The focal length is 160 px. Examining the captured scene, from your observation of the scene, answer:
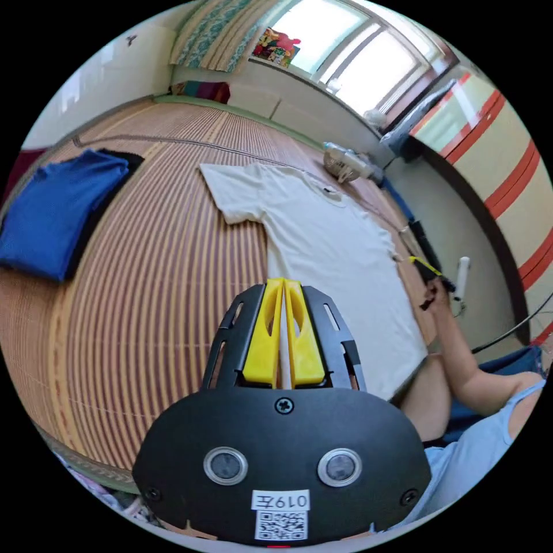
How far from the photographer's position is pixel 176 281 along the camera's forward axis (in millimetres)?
261

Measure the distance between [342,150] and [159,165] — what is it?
1.146 metres

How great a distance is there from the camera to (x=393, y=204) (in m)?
1.774

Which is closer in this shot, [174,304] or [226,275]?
[174,304]

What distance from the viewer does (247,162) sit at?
0.567 meters

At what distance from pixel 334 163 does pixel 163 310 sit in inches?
55.36

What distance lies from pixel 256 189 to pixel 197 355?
0.474 m

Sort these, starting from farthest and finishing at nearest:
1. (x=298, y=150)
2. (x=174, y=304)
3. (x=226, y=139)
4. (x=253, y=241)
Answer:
(x=298, y=150) > (x=226, y=139) > (x=253, y=241) > (x=174, y=304)

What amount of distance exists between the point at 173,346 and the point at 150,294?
0.325 ft

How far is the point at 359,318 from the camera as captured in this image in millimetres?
450

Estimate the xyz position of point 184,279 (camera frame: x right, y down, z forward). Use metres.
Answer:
(-0.174, -0.006, 0.270)

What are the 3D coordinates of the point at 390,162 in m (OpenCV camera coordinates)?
(1.966, -2.104, 1.964)

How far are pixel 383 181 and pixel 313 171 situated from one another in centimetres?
203.6

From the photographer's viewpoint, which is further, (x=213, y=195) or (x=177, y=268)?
(x=213, y=195)

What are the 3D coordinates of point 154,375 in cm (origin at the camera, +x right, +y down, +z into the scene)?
(-19.2, 14.4, 18.1)

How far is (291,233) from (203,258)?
0.242 metres

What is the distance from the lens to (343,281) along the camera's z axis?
18.47 inches

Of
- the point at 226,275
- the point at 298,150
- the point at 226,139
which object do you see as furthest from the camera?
the point at 298,150

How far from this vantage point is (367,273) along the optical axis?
22.47 inches

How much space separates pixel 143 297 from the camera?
220 millimetres

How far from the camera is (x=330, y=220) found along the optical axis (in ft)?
1.915

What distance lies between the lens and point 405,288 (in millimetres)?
737

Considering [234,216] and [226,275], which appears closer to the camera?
[226,275]
